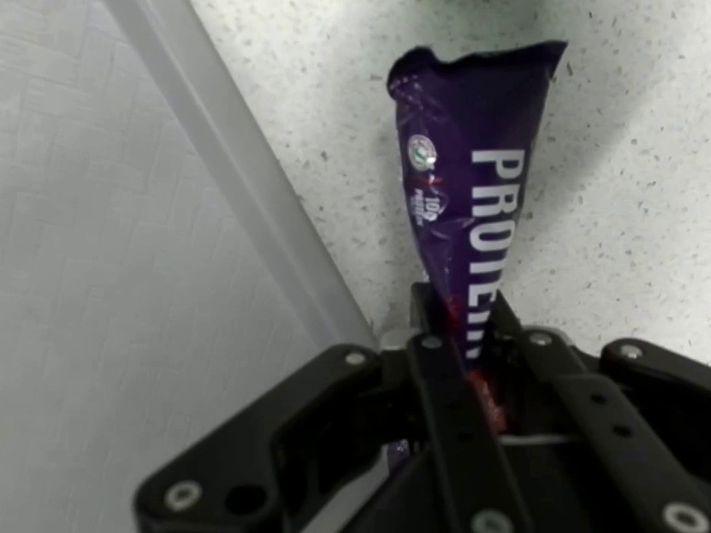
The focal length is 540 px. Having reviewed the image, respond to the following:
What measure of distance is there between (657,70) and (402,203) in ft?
0.345

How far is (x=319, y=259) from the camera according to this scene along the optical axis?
168mm

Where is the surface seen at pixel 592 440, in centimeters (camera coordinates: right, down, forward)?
(3.8, 2.8, 8.6)

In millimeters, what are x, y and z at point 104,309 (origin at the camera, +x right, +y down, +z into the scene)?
(-80, 14, 174)

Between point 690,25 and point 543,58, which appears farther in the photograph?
point 690,25

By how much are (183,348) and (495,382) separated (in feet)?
0.343

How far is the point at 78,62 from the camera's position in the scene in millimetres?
151

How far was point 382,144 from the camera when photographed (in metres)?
0.180

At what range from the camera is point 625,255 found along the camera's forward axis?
217 millimetres

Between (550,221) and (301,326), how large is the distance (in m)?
0.101

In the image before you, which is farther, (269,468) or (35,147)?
(35,147)

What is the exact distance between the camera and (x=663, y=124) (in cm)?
20.2

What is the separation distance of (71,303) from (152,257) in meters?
0.029

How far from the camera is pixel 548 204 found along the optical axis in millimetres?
202

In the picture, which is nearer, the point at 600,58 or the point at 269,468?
the point at 269,468

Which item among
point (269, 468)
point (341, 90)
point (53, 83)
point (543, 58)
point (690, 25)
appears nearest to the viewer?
point (269, 468)

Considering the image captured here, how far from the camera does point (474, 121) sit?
11.3 centimetres

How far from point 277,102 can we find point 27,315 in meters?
0.102

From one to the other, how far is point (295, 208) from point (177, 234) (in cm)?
4.1

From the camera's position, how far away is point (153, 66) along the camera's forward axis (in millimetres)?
154

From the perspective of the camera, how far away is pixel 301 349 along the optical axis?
0.194 metres

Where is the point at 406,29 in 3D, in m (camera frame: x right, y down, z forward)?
(0.016, -0.075, 0.171)

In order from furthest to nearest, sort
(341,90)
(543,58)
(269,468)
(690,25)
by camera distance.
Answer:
(690,25) > (341,90) > (543,58) > (269,468)
